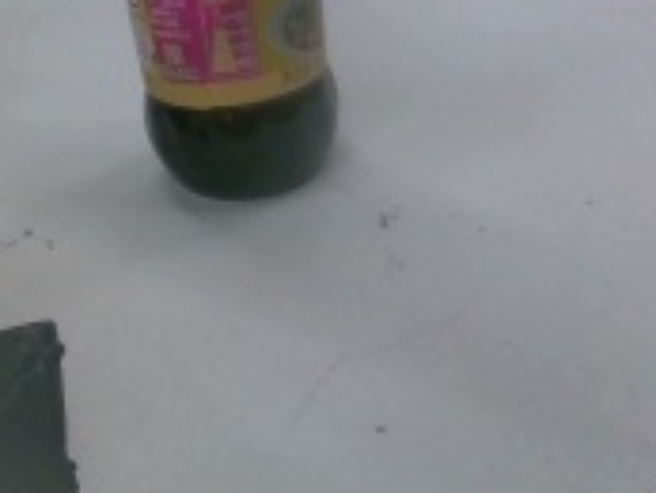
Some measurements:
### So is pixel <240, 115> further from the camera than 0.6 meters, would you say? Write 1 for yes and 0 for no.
0

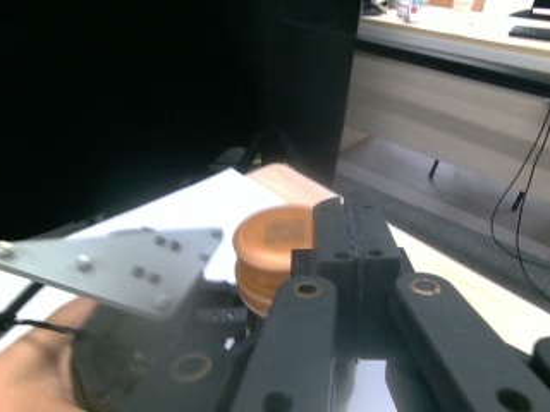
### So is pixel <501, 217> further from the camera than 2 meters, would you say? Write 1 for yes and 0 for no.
0

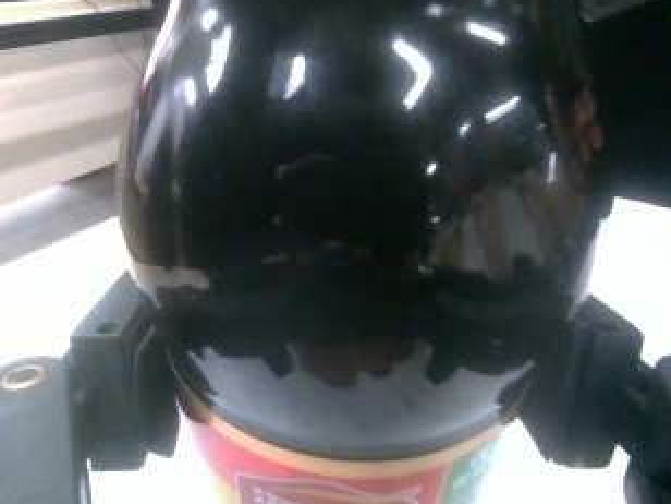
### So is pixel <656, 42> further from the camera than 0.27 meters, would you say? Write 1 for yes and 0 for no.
1

